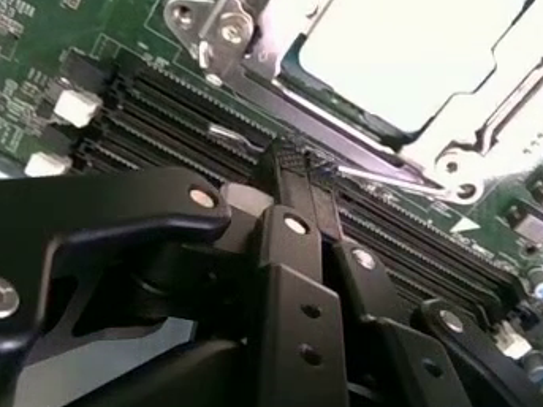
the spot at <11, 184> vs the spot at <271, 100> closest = spot at <11, 184>
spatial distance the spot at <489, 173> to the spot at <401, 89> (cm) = 4
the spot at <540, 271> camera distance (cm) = 20
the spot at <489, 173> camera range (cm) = 18
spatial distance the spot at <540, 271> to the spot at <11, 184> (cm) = 17
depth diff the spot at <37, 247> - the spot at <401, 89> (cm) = -8
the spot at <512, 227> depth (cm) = 19
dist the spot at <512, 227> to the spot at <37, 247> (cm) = 15
